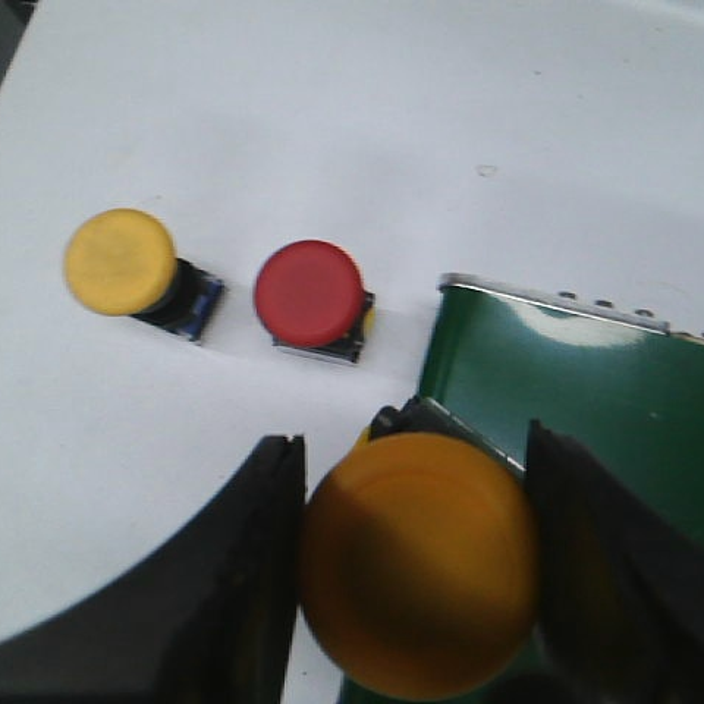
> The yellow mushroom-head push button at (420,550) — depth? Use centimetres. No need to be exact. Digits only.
11
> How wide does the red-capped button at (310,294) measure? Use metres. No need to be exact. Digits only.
0.04
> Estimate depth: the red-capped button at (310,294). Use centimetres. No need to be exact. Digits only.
25
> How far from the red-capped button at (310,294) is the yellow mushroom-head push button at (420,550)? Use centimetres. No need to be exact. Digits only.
15
